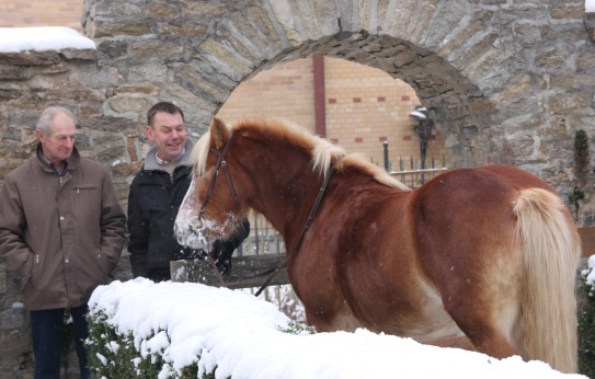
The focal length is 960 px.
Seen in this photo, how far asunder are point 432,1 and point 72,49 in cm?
267

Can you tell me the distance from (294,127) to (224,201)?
60cm

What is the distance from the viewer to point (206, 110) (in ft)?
22.9

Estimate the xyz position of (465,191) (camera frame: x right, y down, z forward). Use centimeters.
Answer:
(75, 1, 427)

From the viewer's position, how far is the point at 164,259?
19.0ft

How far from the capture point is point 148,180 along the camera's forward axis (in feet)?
19.4

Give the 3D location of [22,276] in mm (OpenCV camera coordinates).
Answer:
(-1696, 537, 5922)

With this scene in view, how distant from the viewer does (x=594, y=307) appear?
5.73 meters

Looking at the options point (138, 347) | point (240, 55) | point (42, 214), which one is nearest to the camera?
point (138, 347)

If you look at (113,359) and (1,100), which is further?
(1,100)

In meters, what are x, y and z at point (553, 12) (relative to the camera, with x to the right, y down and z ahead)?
(1.98, -1.37, 7.41)

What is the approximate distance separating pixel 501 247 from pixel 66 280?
2.83 metres

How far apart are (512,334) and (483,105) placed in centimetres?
344

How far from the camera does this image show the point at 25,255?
19.1 feet

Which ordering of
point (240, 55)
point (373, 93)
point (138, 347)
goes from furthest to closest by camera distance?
point (373, 93)
point (240, 55)
point (138, 347)

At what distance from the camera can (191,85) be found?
695 centimetres

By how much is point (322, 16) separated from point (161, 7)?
117cm

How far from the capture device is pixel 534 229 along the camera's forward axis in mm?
4058

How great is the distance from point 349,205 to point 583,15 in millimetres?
3382

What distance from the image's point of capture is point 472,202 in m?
4.23

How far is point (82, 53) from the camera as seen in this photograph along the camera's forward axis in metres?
6.78

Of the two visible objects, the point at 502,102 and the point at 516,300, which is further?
the point at 502,102
